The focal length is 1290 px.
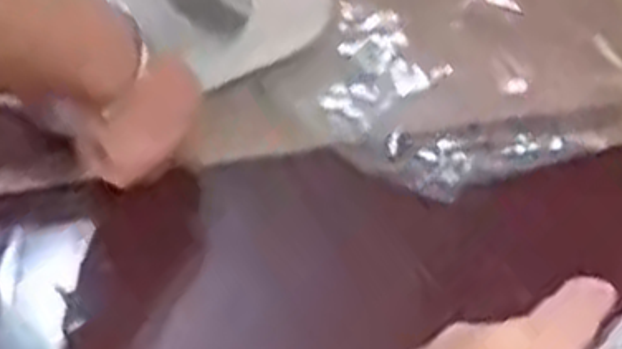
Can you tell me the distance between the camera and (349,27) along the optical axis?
87.2 centimetres

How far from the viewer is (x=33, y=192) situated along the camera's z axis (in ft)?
2.22

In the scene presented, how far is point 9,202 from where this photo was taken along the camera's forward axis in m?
0.67

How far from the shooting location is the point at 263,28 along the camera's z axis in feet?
2.72

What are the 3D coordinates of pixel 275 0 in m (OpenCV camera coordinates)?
(-0.024, -0.116, 0.855)

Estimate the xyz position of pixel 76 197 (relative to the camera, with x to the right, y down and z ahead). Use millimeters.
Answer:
(-125, 12, 686)

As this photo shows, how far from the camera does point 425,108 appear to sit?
0.77m

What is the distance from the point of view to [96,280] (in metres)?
0.62

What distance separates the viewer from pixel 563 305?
44.6cm

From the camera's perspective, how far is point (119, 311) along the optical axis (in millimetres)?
614

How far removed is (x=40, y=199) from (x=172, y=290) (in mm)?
98

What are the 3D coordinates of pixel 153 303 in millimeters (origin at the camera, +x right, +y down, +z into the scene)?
(-76, 62, 625)

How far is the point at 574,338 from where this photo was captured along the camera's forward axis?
0.43m
